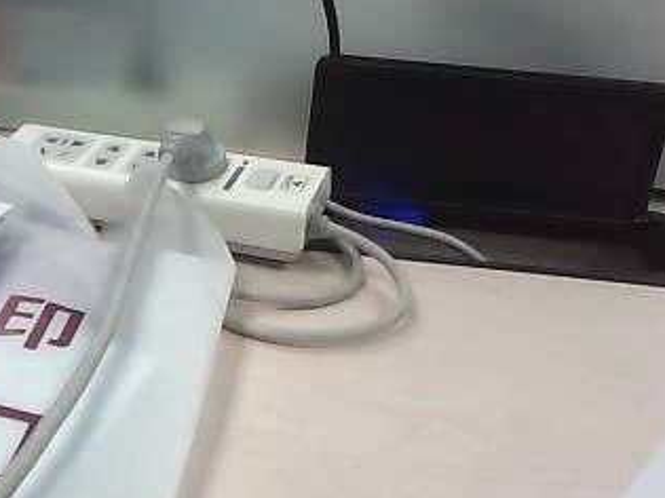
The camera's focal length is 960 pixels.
[request] Checking: how far is point (x=205, y=239) from my camera right now?
A) 0.488 metres
B) 0.248 metres
[reply] A
[request] Point (x=400, y=277) is how far from the camera?
A) 0.866 metres
B) 0.527 metres
[reply] B
[request] Estimate the distance that separates point (x=400, y=277) and the white power strip seen at (x=267, y=209).
A) 0.160 metres
B) 0.081 metres
[reply] B
[request] Any idea how far point (x=205, y=239) is from point (x=539, y=3)?
A) 0.434 metres
B) 0.623 metres
C) 0.302 metres
D) 0.211 metres
[reply] C
[request] closer to camera: point (x=136, y=380) or the white power strip seen at (x=267, y=209)?
A) point (x=136, y=380)
B) the white power strip seen at (x=267, y=209)
[reply] A
[request] Find the distance between point (x=355, y=401) and the camera.
A) 0.430 metres
B) 0.245 metres
C) 0.754 metres
[reply] A
[request] Depth check: which is nearer the camera, point (x=13, y=140) or point (x=539, y=3)?
A) point (x=13, y=140)
B) point (x=539, y=3)
[reply] A
